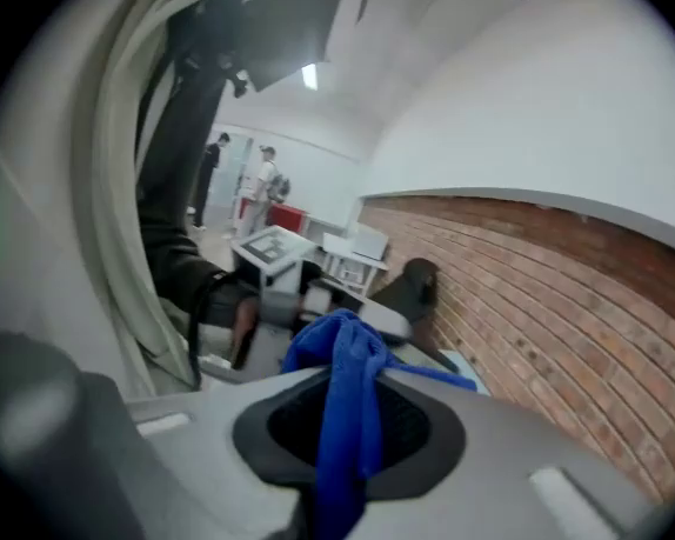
Between the surface at column 274, row 366 and the surface at column 248, row 300, the distance is 6.8cm.
Between the surface at column 363, row 361 and the surface at column 316, row 220, the nearer to the camera turns out to be the surface at column 363, row 361.
The distance of the surface at column 496, row 240 from the surface at column 339, row 207 is about 333.2cm.
In camera coordinates, the surface at column 248, row 300 has a depth of 15.7cm.
The depth of the surface at column 458, row 290 is 74.7cm.
The distance between the lens and the surface at column 339, row 207 is 364.1cm.
From where the picture was taken, the surface at column 496, row 240 is about 58.9cm away.
The surface at column 274, row 366 has a depth from the camera of 11.6cm.
